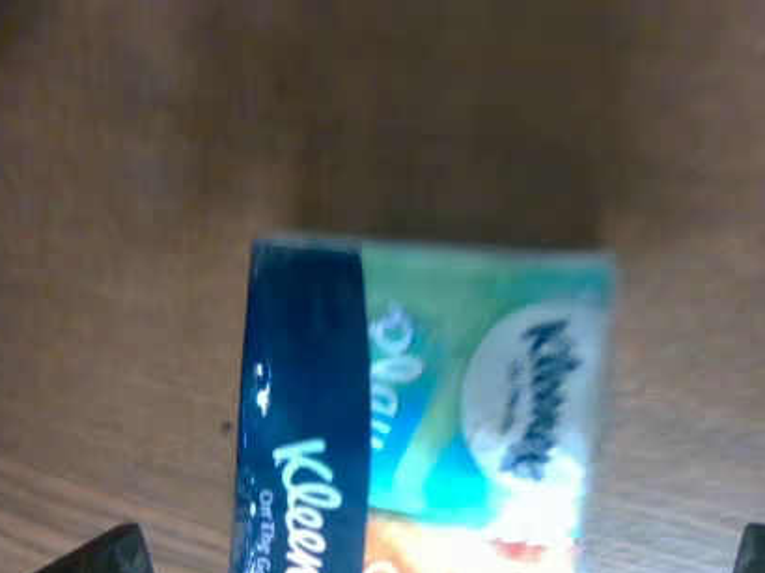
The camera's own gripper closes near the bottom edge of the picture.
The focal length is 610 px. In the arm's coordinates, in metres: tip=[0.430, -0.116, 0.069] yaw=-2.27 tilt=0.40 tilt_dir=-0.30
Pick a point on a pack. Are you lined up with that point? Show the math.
Pack: at (413, 488)
Going straight down, the gripper lands at: (465, 507)
Offset right in the image ≈ -0.010 m
Offset up in the image ≈ 0.004 m
Image right, in the arm's axes = (cos(yaw), sin(yaw)) = (cos(-2.27), sin(-2.27)) = (-0.644, -0.765)
Image up, in the arm's axes = (-sin(yaw), cos(yaw)) = (0.765, -0.644)
Move = offset right * image right + offset up * image up = -0.010 * (-0.644, -0.765) + 0.004 * (0.765, -0.644) = (0.010, 0.005) m
Goal = tip + move = (0.430, -0.116) + (0.010, 0.005) = (0.440, -0.111) m
Distance to move = sqrt(0.010^2 + 0.005^2) = 0.011 m
Lined up (within 0.02 m)? 0.011 < 0.02, so yes
